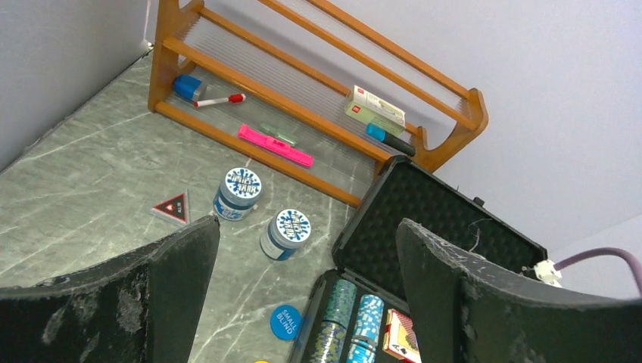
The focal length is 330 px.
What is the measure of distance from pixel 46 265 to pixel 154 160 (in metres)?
0.21

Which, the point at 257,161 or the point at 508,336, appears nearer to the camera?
the point at 508,336

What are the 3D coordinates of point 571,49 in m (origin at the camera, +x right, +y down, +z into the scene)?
(0.436, -0.233, 0.560)

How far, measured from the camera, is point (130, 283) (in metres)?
0.08

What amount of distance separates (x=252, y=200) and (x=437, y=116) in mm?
433

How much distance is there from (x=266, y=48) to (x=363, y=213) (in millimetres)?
344

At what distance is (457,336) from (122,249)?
479mm

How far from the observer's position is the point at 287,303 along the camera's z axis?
1.677 ft

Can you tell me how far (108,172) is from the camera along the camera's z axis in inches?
19.53

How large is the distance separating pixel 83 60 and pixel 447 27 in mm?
615

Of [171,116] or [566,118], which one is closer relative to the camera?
[171,116]

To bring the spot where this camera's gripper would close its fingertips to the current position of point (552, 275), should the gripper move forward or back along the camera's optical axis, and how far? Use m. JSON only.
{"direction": "forward", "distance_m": 0.211}

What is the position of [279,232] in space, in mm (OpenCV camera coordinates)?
(-61, 74, 495)

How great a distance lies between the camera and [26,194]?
16.90 inches

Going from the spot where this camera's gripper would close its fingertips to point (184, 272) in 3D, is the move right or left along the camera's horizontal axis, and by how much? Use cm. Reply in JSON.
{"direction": "left", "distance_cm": 4.0}

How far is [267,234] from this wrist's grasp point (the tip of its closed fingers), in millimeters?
384

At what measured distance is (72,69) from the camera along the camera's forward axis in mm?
511

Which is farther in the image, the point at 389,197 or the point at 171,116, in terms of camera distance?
the point at 171,116

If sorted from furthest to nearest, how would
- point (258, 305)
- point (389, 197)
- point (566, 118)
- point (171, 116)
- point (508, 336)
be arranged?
point (566, 118) → point (171, 116) → point (389, 197) → point (258, 305) → point (508, 336)

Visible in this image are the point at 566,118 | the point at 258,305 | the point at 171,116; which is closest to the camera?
the point at 258,305

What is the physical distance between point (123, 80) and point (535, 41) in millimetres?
745

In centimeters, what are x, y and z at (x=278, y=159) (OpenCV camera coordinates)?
(-8.1, -4.8, 64.8)

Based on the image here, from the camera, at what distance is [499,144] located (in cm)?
72.0

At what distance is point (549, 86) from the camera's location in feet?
2.00

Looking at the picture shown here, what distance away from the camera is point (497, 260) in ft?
1.90

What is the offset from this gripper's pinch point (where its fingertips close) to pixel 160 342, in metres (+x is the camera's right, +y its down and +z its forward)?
(-0.041, 0.029, -0.054)

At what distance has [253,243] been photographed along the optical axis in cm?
54.3
